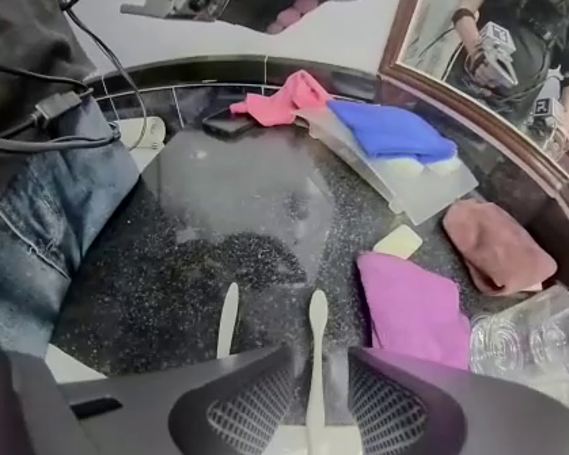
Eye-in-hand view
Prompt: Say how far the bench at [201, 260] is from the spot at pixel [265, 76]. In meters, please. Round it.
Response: 0.41 meters

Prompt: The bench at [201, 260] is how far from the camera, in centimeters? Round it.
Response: 19 centimeters

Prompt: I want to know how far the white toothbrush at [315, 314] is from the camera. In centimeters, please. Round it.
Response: 15 centimeters

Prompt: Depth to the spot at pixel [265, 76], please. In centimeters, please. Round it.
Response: 40 centimeters

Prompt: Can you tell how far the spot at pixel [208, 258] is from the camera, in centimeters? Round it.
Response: 20 centimeters

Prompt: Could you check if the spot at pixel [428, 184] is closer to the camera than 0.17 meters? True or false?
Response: False

